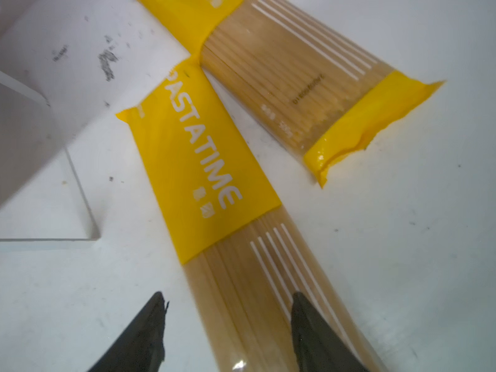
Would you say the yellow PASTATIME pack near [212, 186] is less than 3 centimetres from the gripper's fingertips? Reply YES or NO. NO
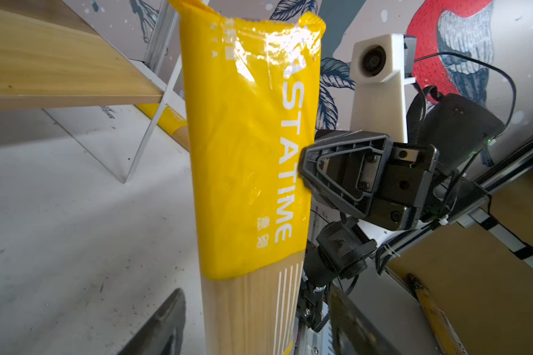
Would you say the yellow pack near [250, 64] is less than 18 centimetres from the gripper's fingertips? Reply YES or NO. YES
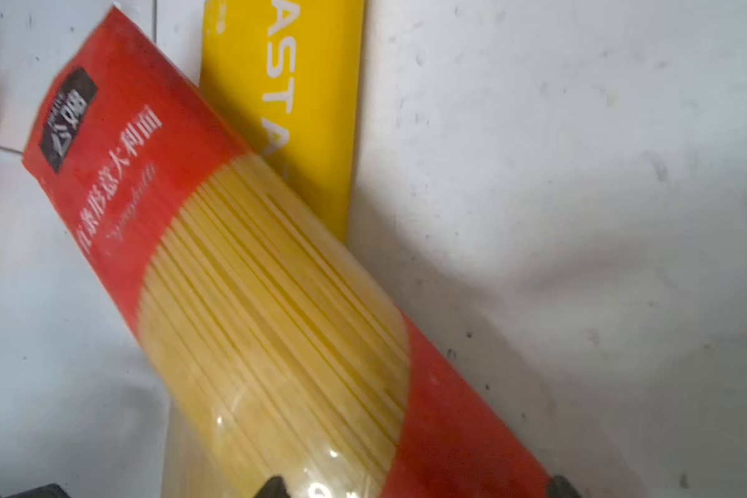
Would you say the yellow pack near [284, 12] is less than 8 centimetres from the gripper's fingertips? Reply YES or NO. NO
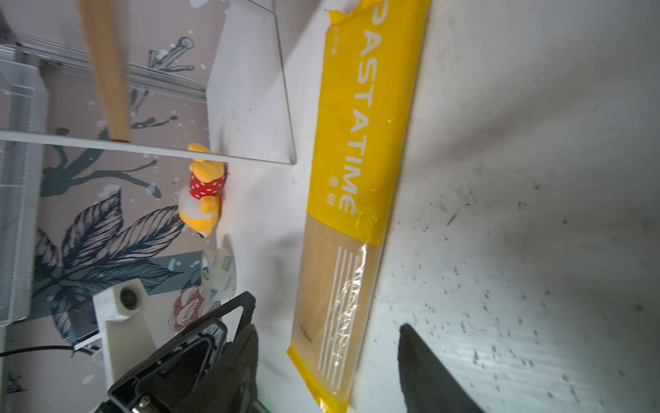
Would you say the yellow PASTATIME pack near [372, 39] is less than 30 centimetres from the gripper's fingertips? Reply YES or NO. YES
